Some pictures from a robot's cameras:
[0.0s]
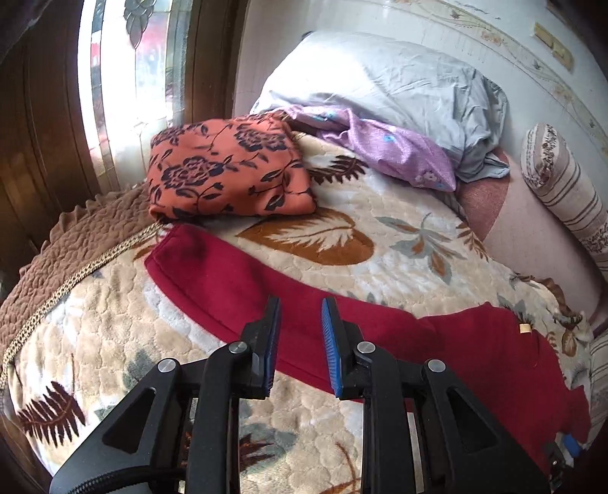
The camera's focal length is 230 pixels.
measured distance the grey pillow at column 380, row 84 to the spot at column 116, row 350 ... 64 centimetres
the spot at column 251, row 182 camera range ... 28 centimetres
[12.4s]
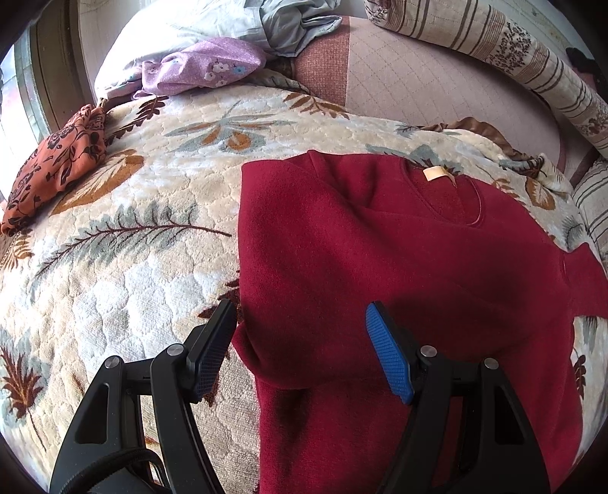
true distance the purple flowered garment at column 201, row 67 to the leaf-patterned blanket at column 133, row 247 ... 30 centimetres
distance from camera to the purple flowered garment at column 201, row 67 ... 26 centimetres
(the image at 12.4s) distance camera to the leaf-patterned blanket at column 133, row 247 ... 16 centimetres
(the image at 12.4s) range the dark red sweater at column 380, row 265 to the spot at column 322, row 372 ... 8 centimetres
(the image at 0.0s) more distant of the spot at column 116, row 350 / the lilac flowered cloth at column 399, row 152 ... the lilac flowered cloth at column 399, row 152
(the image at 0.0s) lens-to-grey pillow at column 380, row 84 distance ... 41 centimetres
